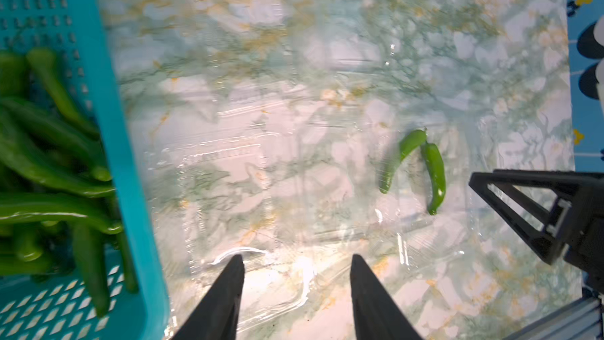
If the gripper swept sideways toward the pepper at [43, 59], which of its sides, left or right, would the gripper reach last, as seen from the camera? Left
Turning the photo upside down by flipping it top to bottom, on which side would the pepper at [43, 59] appear, right or left? Left
